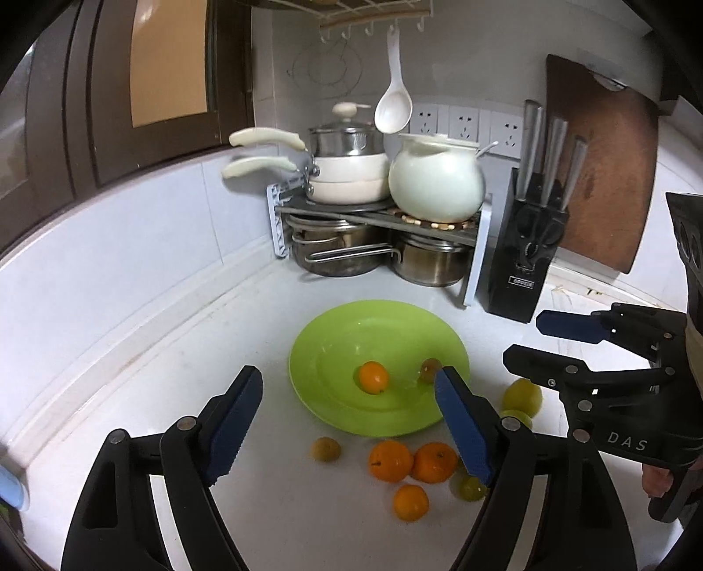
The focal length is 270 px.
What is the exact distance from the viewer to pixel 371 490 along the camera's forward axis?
204mm

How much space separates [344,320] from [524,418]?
27.1cm

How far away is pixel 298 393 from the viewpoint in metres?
0.278

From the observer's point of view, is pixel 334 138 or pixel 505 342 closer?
pixel 505 342

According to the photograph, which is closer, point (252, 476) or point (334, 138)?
point (252, 476)

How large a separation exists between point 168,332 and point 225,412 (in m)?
0.403

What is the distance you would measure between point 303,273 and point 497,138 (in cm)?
47.8

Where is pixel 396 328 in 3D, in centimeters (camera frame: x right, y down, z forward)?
(6.9, 4.4, 38.3)

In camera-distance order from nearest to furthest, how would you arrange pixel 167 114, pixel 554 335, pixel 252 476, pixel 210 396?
1. pixel 554 335
2. pixel 252 476
3. pixel 210 396
4. pixel 167 114

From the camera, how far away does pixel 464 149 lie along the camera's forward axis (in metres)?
0.307

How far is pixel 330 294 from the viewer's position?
0.469 meters

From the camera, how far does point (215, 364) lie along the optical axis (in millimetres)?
336

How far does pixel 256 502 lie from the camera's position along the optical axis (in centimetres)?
19.0

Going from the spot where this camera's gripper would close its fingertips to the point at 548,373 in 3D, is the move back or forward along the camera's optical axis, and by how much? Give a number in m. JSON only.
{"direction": "back", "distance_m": 0.022}

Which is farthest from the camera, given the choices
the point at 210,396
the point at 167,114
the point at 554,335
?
the point at 167,114

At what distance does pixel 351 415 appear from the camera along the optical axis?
261mm

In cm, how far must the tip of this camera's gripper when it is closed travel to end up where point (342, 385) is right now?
18.7

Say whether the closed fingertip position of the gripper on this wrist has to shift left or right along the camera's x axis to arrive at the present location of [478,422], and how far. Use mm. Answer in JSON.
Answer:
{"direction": "right", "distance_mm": 41}

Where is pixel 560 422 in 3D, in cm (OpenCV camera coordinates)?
(26.1, 15.3, 22.9)

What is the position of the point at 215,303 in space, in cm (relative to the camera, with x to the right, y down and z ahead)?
(-24.3, 0.9, 45.4)

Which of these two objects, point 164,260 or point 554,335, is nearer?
point 554,335

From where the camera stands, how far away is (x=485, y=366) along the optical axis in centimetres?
31.9

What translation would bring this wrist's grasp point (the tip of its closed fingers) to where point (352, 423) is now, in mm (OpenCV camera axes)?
(4, 91, 121)

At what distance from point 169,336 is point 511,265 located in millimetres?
562

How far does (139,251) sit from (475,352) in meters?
0.517

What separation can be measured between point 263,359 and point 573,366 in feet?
1.120

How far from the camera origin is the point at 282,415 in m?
0.276
